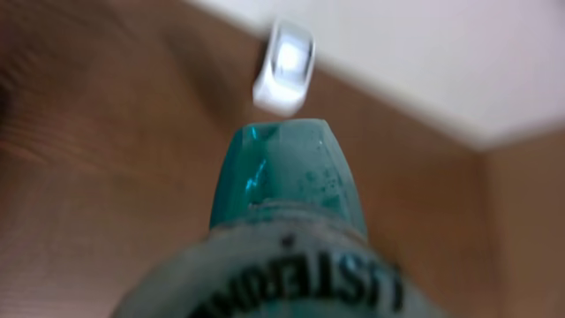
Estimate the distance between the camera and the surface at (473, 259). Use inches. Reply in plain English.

About 30.2 inches from the camera.

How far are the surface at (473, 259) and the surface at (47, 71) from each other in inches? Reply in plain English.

About 39.2 inches, straight-line.

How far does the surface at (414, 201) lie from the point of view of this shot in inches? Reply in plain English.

Approximately 27.6 inches.

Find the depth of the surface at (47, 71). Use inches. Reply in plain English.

Roughly 15.2 inches.

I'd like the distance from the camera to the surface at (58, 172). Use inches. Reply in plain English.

About 14.4 inches.

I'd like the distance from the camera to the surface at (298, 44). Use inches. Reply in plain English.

About 20.4 inches from the camera.

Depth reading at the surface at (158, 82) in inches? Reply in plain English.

That's 18.1 inches.

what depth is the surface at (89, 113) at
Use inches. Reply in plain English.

It's about 15.8 inches away.

